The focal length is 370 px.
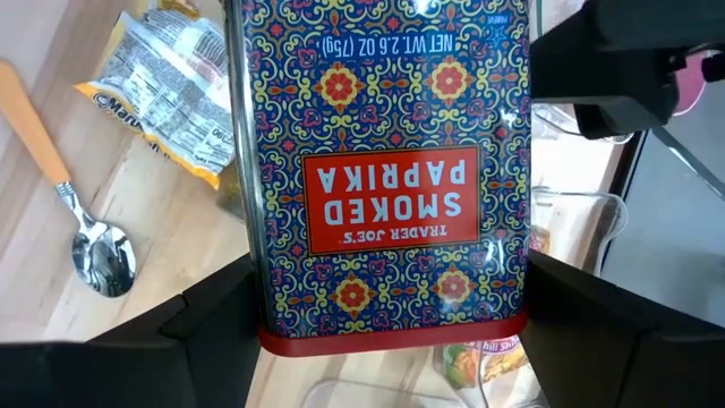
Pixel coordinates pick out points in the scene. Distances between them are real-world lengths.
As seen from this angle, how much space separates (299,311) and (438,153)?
0.04m

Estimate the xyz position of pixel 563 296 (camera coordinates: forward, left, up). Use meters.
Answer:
(0.083, -0.046, -0.021)

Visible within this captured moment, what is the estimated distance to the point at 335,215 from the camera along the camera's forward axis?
0.256 ft

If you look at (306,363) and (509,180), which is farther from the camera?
(306,363)

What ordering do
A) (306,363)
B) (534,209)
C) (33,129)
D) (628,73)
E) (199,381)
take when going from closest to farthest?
(199,381) → (628,73) → (33,129) → (306,363) → (534,209)

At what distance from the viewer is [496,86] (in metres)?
0.08

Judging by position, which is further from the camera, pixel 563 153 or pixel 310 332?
pixel 563 153

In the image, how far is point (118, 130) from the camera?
297mm

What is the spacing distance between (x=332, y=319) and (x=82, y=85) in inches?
11.81

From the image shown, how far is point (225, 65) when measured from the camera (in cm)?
28.7

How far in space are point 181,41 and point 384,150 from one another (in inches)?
10.44

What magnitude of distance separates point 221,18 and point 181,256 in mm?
210

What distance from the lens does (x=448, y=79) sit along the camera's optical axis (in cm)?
7.5

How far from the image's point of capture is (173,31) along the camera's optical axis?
10.61 inches

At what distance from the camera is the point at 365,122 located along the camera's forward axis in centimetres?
7.5

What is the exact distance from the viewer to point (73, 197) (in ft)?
0.93

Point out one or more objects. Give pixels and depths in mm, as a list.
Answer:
- blue-and-red patterned smoked paprika tin (385, 180): 77 mm

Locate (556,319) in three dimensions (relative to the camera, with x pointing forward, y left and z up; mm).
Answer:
(86, -46, -27)
